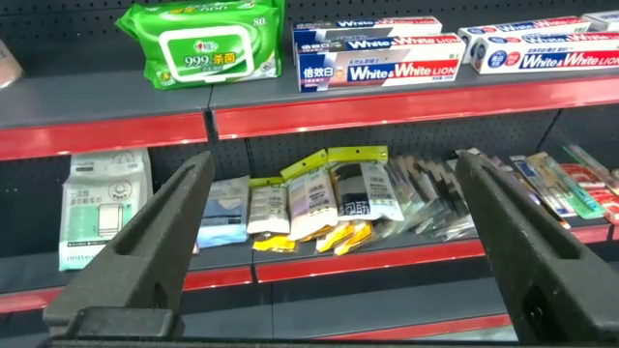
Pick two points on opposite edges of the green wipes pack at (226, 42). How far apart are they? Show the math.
True span ≈ 18.0 cm
Edge pixels: (142, 46), (279, 40)
Span in the image = √((279 - 142)² + (46 - 40)²) = 137 px
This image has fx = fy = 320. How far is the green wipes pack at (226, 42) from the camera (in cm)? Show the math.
Distance = focal length × true span / span in the image = 320 × 18.0 / 137 = 42.0 cm
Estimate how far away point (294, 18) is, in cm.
63.4
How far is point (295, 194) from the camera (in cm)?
79.3
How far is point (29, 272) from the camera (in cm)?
71.8
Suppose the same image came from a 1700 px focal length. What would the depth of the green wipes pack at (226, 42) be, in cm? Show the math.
Distance = focal length × true span / span in the image = 1700 × 18.0 / 137 = 223.4 cm
